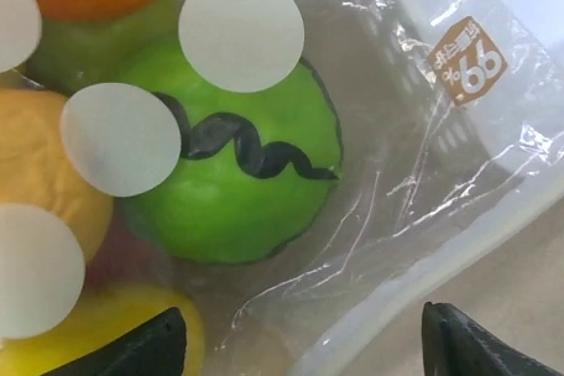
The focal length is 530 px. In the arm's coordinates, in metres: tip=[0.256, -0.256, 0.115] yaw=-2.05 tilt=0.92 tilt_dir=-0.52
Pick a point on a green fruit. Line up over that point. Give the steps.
Green fruit: pixel (238, 200)
Going straight down, the gripper lands at: (308, 294)
Error right in the image ≈ -0.021 m
Error up in the image ≈ 0.031 m
Image right, in the arm's axes = (cos(yaw), sin(yaw)) = (cos(-2.05), sin(-2.05)) = (-0.461, -0.887)
Image up, in the arm's axes = (-sin(yaw), cos(yaw)) = (0.887, -0.461)
Move = error right × image right + error up × image up = -0.021 × (-0.461, -0.887) + 0.031 × (0.887, -0.461) = (0.037, 0.004) m
New position = tip + move = (0.256, -0.256) + (0.037, 0.004) = (0.293, -0.252) m
Distance to move = √(0.037² + 0.004²) = 0.037 m
Already lined up (within 0.02 m)? 0.037 ≥ 0.02, so no
